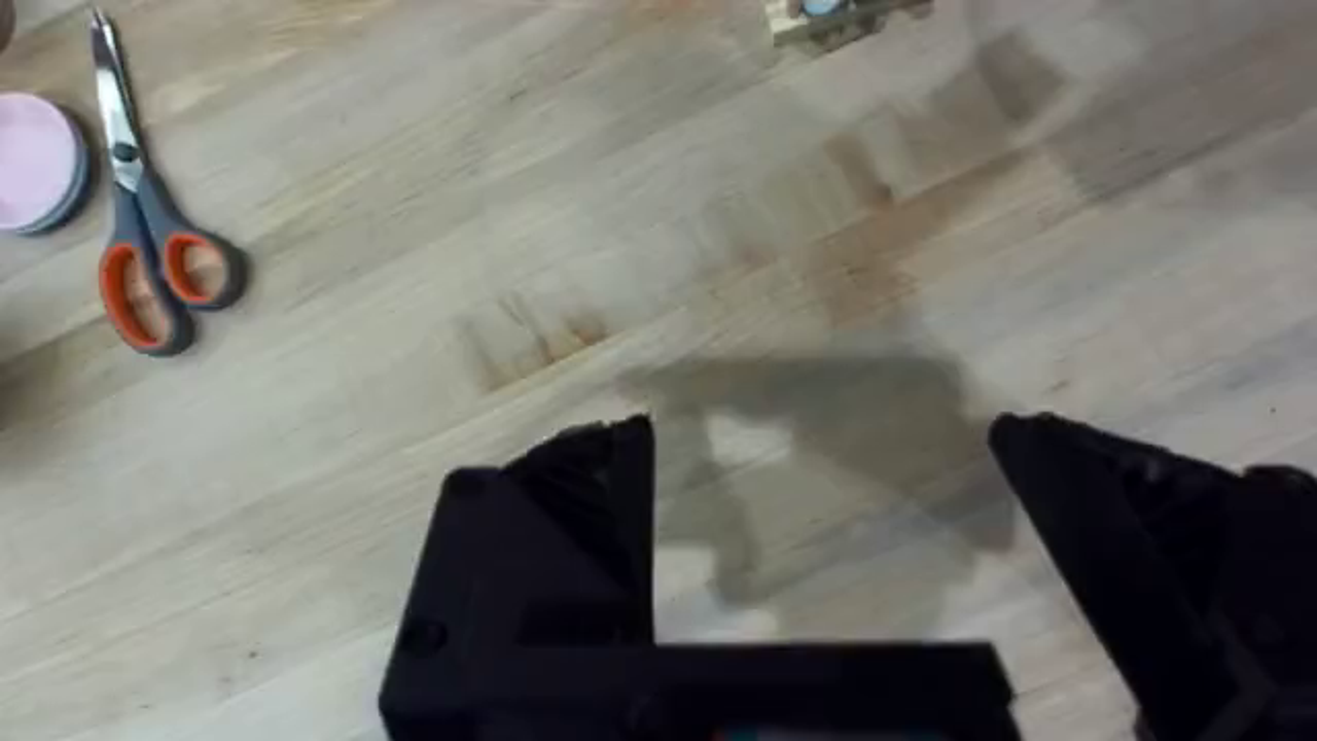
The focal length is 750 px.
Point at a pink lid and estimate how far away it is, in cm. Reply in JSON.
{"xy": [31, 161], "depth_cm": 43.0}
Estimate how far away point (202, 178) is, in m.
0.43
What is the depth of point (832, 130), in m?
0.40
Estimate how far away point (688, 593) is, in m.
0.39
